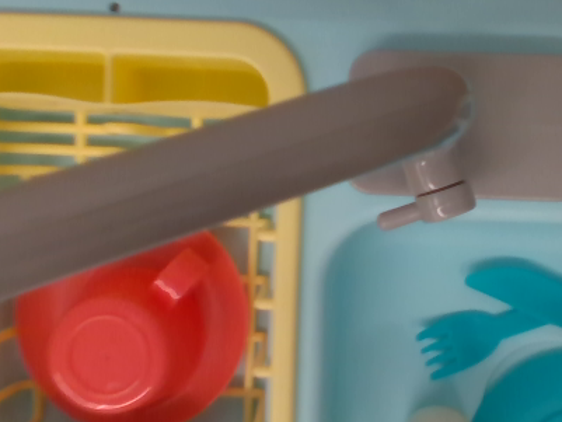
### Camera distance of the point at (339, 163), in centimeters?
Approximately 15.3 cm

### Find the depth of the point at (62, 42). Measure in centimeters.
Approximately 31.8 cm

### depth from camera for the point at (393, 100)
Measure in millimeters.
Approximately 160 mm

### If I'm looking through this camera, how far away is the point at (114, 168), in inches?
Approximately 5.5 in

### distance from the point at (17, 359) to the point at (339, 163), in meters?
Approximately 0.270 m

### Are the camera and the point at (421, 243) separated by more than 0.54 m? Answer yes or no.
No

